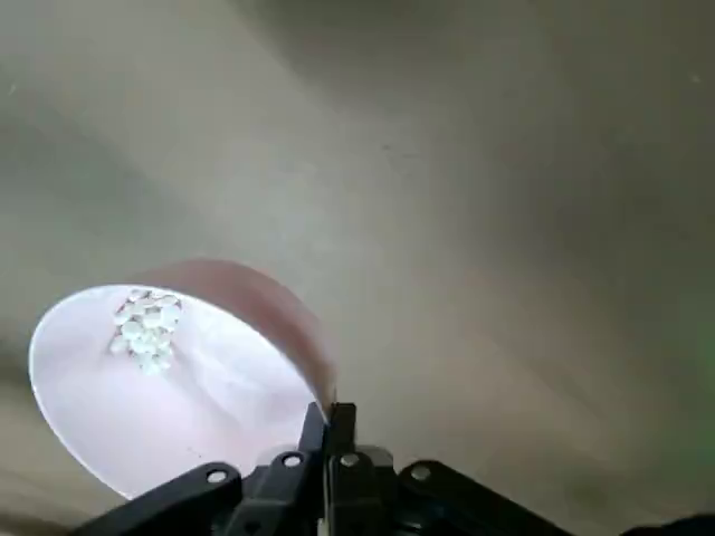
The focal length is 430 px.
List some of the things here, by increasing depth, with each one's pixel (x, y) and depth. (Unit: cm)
white bead: [123, 315], 17.7 cm
white bead: [118, 345], 18.2 cm
white bead: [132, 329], 18.3 cm
white bead: [152, 319], 18.6 cm
white bead: [170, 315], 18.9 cm
white bead: [163, 341], 19.3 cm
white bead: [163, 354], 19.5 cm

